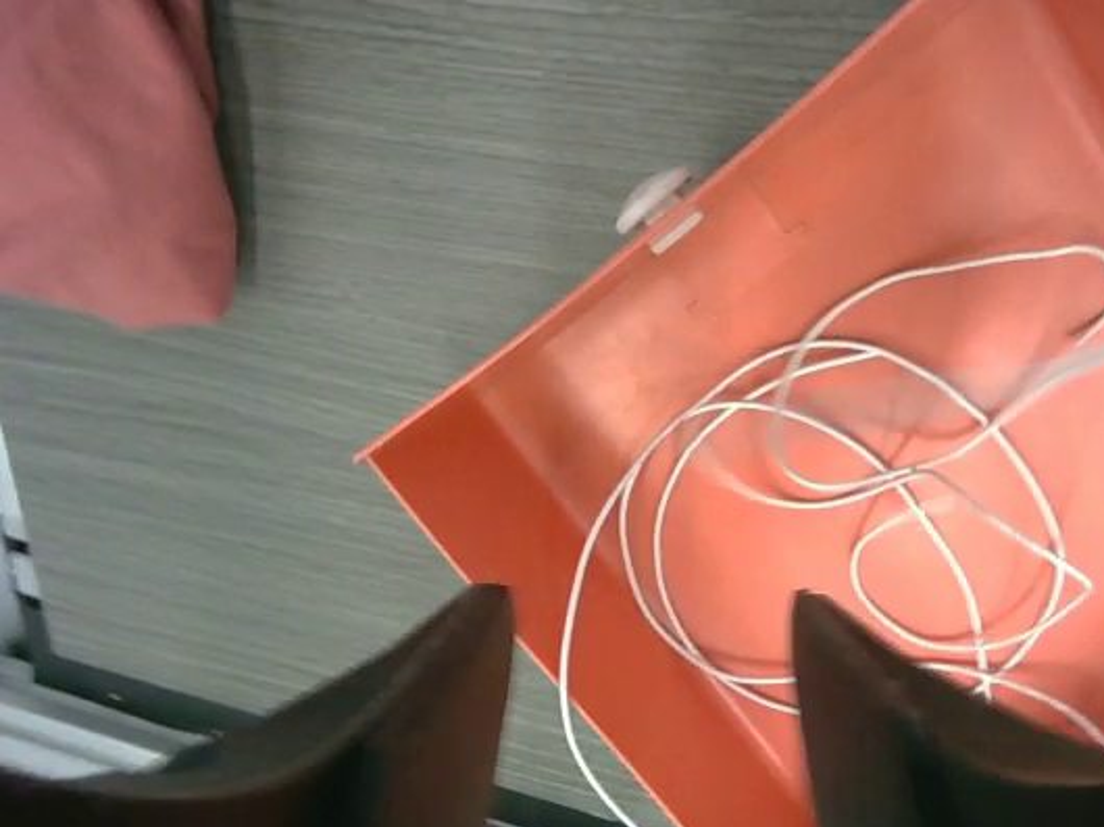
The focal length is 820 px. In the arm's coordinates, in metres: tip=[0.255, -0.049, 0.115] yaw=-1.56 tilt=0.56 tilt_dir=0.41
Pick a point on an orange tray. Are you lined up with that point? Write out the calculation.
Orange tray: at (992, 123)
Where the gripper would land: (734, 448)
Error right in the image: about 0.060 m
Error up in the image: about 0.086 m
Image right, in the arm's axes = (cos(yaw), sin(yaw)) = (cos(-1.56), sin(-1.56)) = (0.011, -1.000)
Image up, in the arm's axes = (-sin(yaw), cos(yaw)) = (1.000, 0.011)
Move = error right * image right + error up * image up = 0.060 * (0.011, -1.000) + 0.086 * (1.000, 0.011) = (0.087, -0.059) m
Goal = tip + move = (0.255, -0.049) + (0.087, -0.059) = (0.342, -0.108) m
Distance to move = sqrt(0.087^2 + (-0.059)^2) = 0.105 m
Lined up (within 0.02 m)? 0.105 >= 0.02, so no
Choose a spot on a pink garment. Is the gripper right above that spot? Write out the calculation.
Pink garment: at (117, 223)
Where the gripper would land: (734, 448)
Error right in the image: about -0.164 m
Error up in the image: about 0.063 m
Image right, in the arm's axes = (cos(yaw), sin(yaw)) = (cos(-1.56), sin(-1.56)) = (0.011, -1.000)
Image up, in the arm's axes = (-sin(yaw), cos(yaw)) = (1.000, 0.011)
Move = error right * image right + error up * image up = -0.164 * (0.011, -1.000) + 0.063 * (1.000, 0.011) = (0.061, 0.165) m
Goal = tip + move = (0.255, -0.049) + (0.061, 0.165) = (0.316, 0.116) m
Distance to move = sqrt(0.061^2 + 0.165^2) = 0.176 m
Lined up (within 0.02 m)? 0.176 >= 0.02, so no
